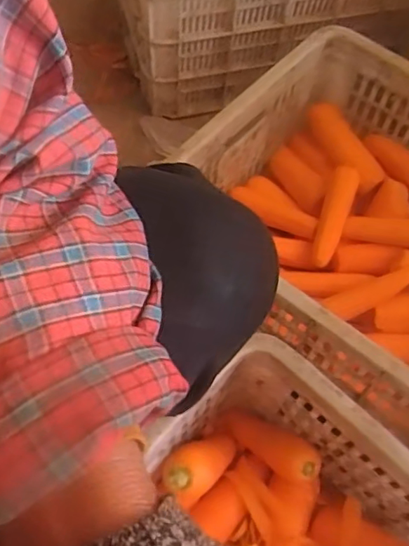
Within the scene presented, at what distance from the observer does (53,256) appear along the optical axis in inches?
8.72

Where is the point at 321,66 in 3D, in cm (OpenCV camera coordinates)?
(14.8, -26.0, 69.7)

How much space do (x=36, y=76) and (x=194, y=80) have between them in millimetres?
627

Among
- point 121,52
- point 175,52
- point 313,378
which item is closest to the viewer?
point 313,378

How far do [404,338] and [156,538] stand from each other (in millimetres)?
512

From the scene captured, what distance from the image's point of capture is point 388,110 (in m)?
0.68

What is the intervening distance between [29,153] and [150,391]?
0.11 meters

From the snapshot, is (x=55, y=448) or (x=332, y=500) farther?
(x=332, y=500)

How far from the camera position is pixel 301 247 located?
2.225ft

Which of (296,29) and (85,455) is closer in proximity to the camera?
(85,455)

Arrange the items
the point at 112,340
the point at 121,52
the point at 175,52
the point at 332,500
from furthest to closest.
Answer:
the point at 121,52 > the point at 175,52 > the point at 332,500 > the point at 112,340

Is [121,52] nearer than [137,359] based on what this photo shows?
No

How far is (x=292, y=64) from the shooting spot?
23.96 inches

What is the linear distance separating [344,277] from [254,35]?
0.38 m

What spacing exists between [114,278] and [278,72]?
0.45 meters

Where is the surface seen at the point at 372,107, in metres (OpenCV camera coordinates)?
(0.212, -0.208, 0.697)

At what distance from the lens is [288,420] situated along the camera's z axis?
1.822 ft

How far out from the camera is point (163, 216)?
0.970ft

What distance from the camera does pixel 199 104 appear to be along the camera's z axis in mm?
878

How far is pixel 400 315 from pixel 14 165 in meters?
0.51

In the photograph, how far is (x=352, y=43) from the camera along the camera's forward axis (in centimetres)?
64.4

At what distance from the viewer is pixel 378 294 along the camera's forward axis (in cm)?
61.9

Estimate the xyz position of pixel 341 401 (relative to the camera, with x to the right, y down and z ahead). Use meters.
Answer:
(0.113, 0.107, 0.455)
